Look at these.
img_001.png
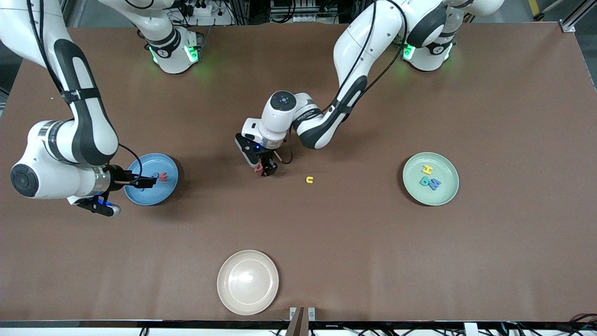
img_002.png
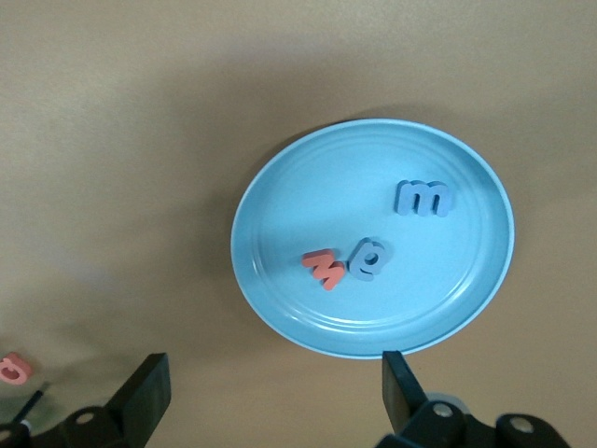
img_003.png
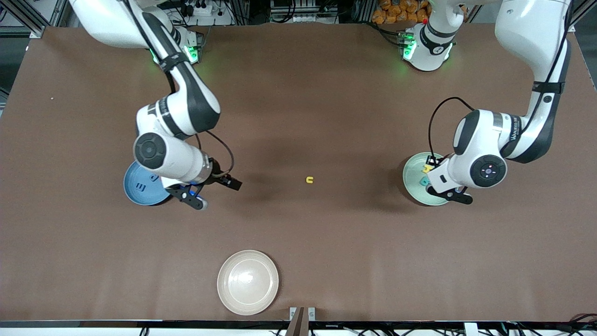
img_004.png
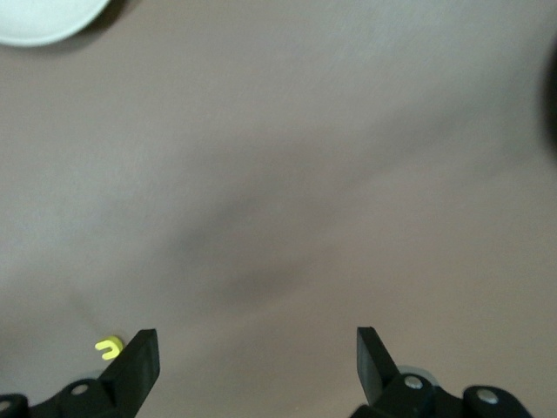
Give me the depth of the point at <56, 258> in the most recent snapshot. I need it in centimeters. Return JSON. {"estimate_cm": 34.2}
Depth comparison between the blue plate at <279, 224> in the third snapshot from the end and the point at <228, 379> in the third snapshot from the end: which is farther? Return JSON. {"estimate": "point at <228, 379> in the third snapshot from the end"}
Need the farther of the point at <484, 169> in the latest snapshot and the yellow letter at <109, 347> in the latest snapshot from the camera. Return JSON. {"estimate": "yellow letter at <109, 347> in the latest snapshot"}
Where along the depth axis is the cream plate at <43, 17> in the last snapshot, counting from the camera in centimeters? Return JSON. {"estimate_cm": 25.8}
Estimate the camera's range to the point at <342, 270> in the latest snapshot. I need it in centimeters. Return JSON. {"estimate_cm": 32.4}
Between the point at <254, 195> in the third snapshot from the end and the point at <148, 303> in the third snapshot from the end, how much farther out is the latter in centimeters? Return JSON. {"estimate_cm": 7.6}
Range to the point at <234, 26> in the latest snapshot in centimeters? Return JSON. {"estimate_cm": 26.2}
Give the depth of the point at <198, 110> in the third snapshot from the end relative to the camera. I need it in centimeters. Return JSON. {"estimate_cm": 24.2}
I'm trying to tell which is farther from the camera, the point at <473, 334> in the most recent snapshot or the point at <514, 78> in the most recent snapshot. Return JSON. {"estimate": "point at <473, 334> in the most recent snapshot"}
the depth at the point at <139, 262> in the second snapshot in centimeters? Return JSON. {"estimate_cm": 30.3}
